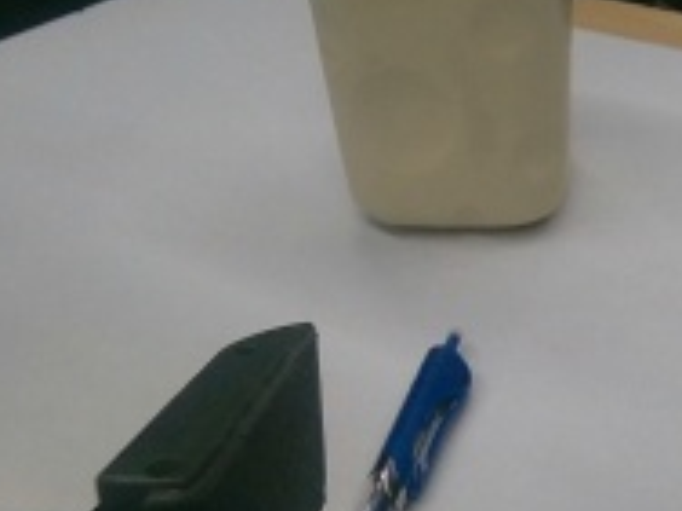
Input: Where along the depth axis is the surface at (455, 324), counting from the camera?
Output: Around 25.3 centimetres
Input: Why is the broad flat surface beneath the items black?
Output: It is white, not black.
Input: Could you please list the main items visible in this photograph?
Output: A blue pen, a beige container and a dark green gripper finger.
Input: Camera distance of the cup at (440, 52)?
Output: Around 24.6 centimetres
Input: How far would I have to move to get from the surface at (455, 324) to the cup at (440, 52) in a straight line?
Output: Around 8.5 centimetres
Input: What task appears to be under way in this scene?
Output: The gripper appears to be approaching a pen, possibly to place it in the container.
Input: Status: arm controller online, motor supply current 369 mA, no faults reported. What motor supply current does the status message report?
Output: 369 mA
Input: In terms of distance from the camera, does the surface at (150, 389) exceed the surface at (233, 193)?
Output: No
